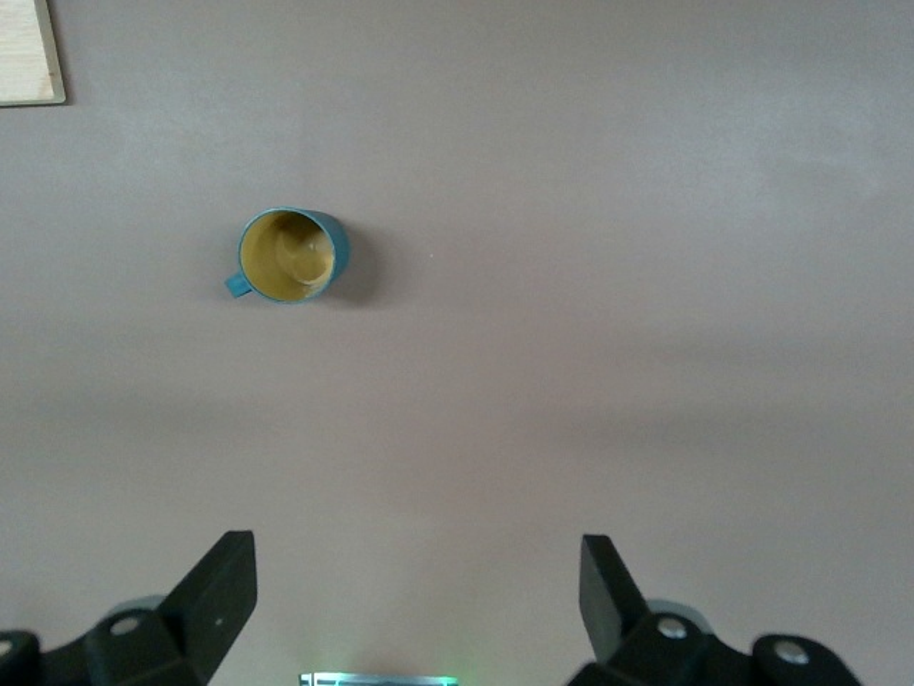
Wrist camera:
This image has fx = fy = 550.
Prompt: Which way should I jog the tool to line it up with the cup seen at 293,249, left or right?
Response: left

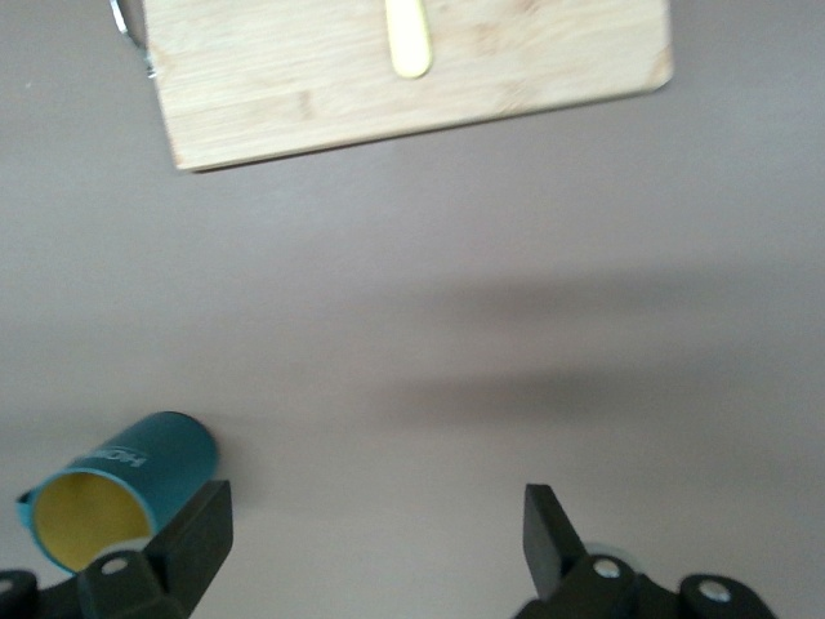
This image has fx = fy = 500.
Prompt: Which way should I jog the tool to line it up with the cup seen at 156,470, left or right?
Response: left

